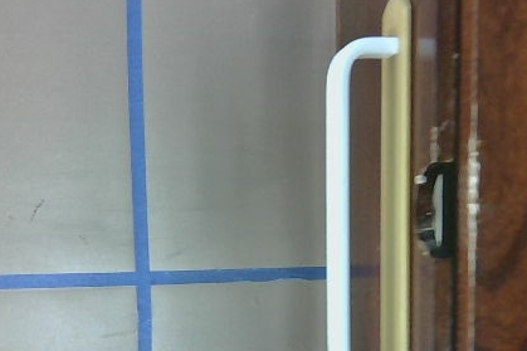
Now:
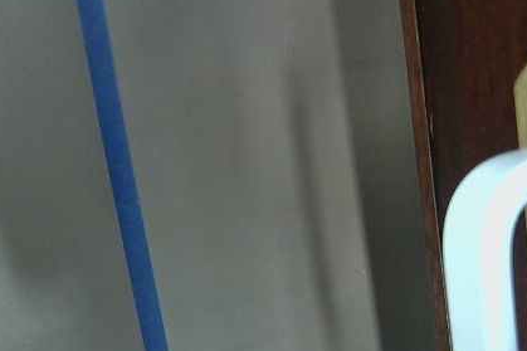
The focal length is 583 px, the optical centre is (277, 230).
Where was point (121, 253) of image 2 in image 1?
[127, 131]
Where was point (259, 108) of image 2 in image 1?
[228, 59]
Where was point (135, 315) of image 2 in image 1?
[129, 171]
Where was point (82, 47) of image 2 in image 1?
[125, 6]
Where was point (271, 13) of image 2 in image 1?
[244, 1]
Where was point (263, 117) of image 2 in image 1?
[230, 65]
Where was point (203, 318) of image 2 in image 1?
[171, 184]
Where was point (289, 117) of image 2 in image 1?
[247, 68]
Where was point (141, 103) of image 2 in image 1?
[154, 44]
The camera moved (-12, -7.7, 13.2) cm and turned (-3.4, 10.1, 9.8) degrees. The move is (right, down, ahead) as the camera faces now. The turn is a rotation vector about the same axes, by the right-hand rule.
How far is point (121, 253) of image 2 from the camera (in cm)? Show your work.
Match in image 1: (127, 131)
Lens distortion: small
Corrected for the turn = (127, 131) rotated by (3.4, -10.1, -9.8) degrees = (-10, 126)
Shift in x = -10 - 121 = -131 px
Pixels from centre = -10 - 277 = -287 px
Depth = (focal length * move right - pixels from centre * move ahead) / shift = (583 * (-12) - (-287) * 13.2) / (-131) = (-6996 - (-3788.4)) / (-131) = -3207.6 / (-131) = 24.5 cm
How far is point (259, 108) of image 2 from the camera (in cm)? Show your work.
Match in image 1: (228, 59)
Lens distortion: small
Corrected for the turn = (228, 59) rotated by (3.4, -10.1, -9.8) degrees = (87, 34)
Shift in x = 87 - 259 = -172 px
Pixels from centre = 87 - 277 = -190 px
Depth = (focal length * move right - pixels from centre * move ahead) / shift = (583 * (-12) - (-190) * 13.2) / (-172) = (-6996 - (-2508)) / (-172) = -4488 / (-172) = 26.1 cm
